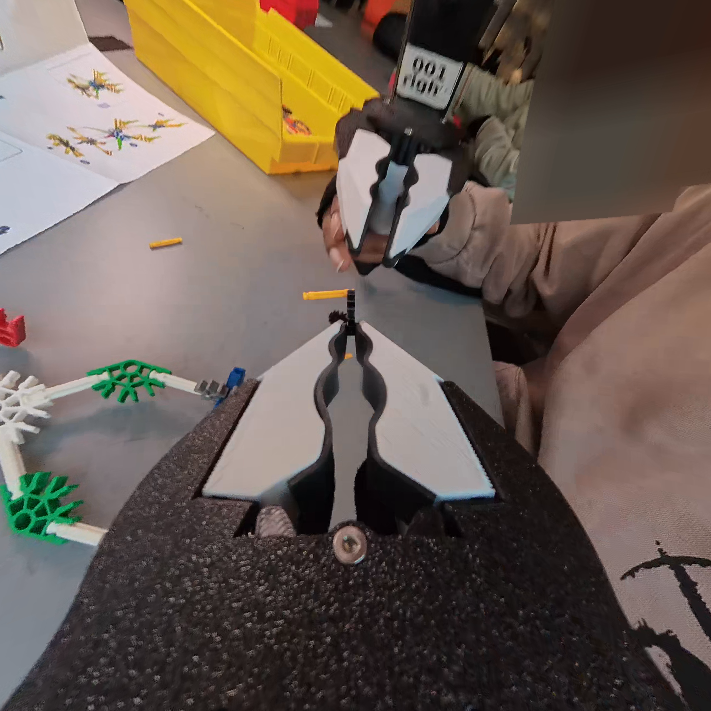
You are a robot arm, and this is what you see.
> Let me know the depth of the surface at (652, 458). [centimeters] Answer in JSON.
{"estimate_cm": 19.6}
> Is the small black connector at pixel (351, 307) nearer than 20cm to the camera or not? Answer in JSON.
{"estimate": true}
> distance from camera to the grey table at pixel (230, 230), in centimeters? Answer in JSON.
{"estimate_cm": 29.2}
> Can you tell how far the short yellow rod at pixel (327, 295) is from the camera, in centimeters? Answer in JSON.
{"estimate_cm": 15.5}
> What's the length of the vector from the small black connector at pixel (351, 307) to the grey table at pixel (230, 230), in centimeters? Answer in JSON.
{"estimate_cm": 21.5}
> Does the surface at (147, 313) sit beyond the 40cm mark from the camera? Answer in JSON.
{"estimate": false}
